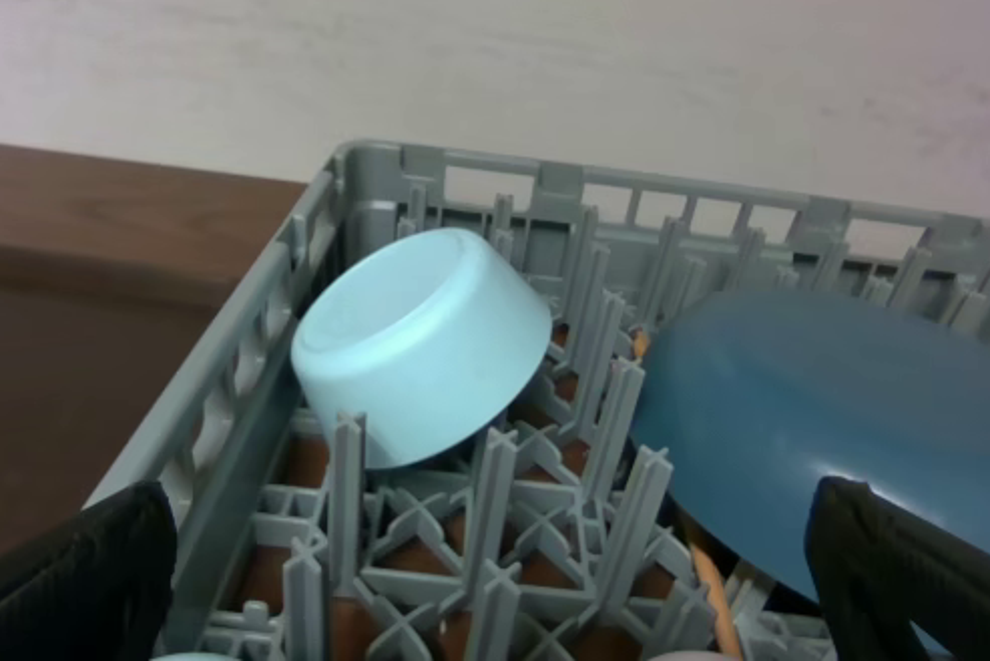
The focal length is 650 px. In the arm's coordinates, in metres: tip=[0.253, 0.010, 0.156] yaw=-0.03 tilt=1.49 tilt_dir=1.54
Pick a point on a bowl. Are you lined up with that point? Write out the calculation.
Bowl: at (422, 338)
Going straight down, the gripper lands: below the image
Offset right in the image ~ -0.016 m
Offset up in the image ~ 0.137 m
Image right, in the arm's axes = (cos(yaw), sin(yaw)) = (cos(-0.03), sin(-0.03)) = (1.000, -0.030)
Image up, in the arm's axes = (-sin(yaw), cos(yaw)) = (0.030, 1.000)
Move = offset right * image right + offset up * image up = -0.016 * (1.000, -0.030) + 0.137 * (0.030, 1.000) = (-0.012, 0.137) m
New position = tip + move = (0.253, 0.010) + (-0.012, 0.137) = (0.241, 0.147) m
Length of the move = sqrt((-0.012)**2 + 0.137**2) = 0.138 m
Lined up (within 0.02 m)? 0.138 >= 0.02, so no
